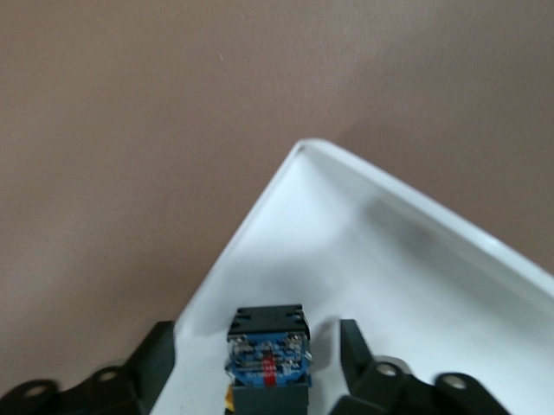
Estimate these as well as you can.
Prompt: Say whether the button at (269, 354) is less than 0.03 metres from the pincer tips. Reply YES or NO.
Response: YES.

